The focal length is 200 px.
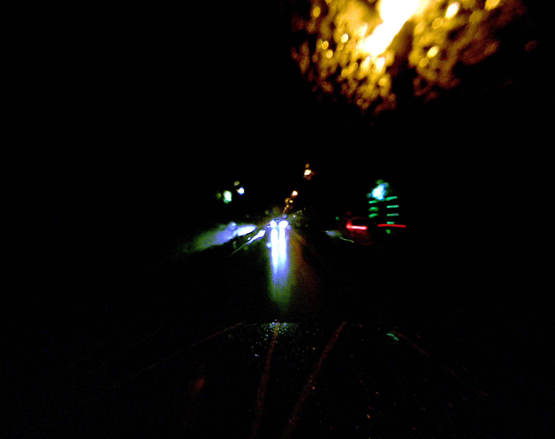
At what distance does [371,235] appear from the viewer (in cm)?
572

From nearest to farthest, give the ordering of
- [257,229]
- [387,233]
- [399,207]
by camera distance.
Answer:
[387,233], [399,207], [257,229]

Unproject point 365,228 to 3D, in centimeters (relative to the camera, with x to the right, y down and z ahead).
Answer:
(284, 31, 634)

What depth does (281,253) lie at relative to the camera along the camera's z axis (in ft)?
30.9

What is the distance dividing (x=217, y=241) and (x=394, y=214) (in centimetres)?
1051

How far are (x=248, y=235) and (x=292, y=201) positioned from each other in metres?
18.0

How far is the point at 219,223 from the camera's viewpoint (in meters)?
11.9

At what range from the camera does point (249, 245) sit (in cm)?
1280

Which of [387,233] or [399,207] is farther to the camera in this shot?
[399,207]

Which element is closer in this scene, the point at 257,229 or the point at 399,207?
the point at 399,207

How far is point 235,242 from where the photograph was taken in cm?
1372

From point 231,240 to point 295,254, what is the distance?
609cm

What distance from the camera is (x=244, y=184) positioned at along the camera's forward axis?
16681 millimetres

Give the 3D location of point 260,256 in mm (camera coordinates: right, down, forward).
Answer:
(-778, 1702, 8959)

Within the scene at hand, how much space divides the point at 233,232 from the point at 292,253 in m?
7.13

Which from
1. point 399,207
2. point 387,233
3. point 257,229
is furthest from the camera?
point 257,229

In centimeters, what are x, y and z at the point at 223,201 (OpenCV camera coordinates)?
(-347, -115, 1273)

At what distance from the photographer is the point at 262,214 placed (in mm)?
40959

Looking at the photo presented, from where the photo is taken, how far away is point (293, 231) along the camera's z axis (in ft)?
87.2

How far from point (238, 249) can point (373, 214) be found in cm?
1011

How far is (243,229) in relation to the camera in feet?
60.3

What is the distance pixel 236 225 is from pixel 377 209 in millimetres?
10784
